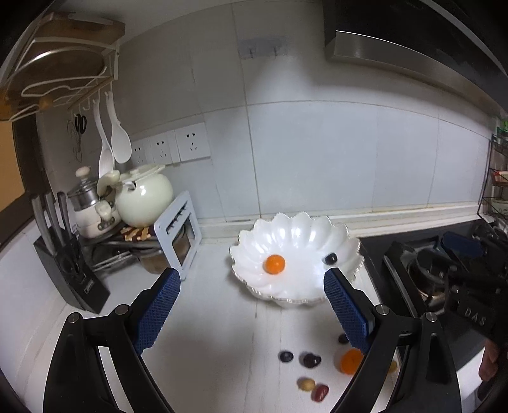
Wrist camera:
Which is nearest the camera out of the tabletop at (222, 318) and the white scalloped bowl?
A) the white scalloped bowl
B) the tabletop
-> B) the tabletop
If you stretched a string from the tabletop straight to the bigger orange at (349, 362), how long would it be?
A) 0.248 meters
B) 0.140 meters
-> A) 0.248 meters
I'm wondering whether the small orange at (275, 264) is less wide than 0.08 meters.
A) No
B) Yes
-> B) Yes
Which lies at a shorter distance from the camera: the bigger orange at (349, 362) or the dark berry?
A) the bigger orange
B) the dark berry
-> A) the bigger orange
